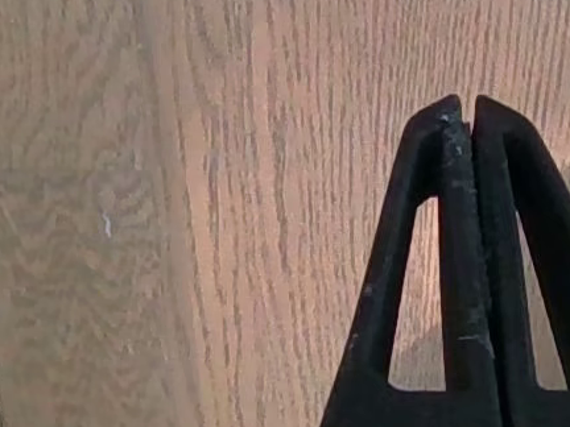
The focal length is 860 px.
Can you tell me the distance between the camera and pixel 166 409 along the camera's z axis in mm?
588

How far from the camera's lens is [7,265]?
548 millimetres

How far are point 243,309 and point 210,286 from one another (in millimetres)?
25

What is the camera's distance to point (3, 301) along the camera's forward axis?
1.841 ft

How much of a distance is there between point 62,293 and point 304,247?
0.506 ft

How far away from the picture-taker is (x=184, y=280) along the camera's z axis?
0.541 meters

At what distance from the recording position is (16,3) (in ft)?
1.540

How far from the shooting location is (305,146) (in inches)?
19.31

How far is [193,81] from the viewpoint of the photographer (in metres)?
0.480

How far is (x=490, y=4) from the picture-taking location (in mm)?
441

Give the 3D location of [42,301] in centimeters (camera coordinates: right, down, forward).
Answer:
(-14.8, 5.4, 55.9)

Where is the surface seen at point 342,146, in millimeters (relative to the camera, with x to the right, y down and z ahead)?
(33, -38, 488)

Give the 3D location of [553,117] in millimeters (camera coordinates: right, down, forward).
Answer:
(151, -53, 465)

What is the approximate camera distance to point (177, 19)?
464mm
